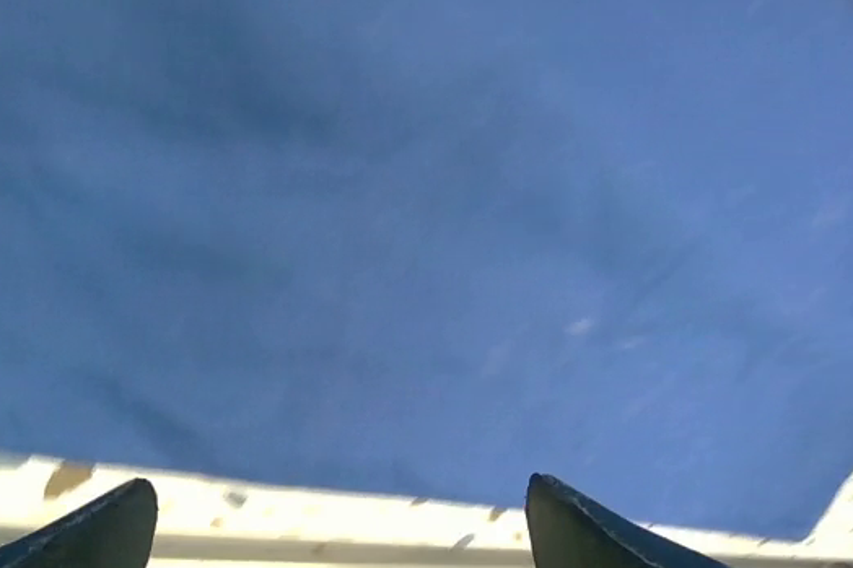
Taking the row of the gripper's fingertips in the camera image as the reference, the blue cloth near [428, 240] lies above it.
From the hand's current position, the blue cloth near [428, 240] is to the right.
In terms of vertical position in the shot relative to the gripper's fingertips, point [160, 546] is further down.
